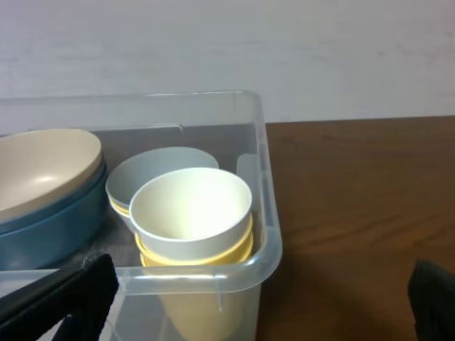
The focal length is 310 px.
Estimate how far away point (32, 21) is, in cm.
50.1
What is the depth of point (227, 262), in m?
0.186
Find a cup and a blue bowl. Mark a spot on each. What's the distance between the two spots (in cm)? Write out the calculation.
Cup: pixel (190, 206), depth ≈ 22.5 cm
Blue bowl: pixel (36, 245), depth ≈ 27.7 cm
Offset across the image ≈ 15.8 cm
Depth offset = 27.7 - 22.5 = 5.2 cm
Total distance = √(offset across the image² + depth offset²) = √(15.8² + 5.2²) = 16.6 cm
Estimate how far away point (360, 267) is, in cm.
31.1
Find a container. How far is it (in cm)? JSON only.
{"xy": [210, 122], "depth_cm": 38.3}
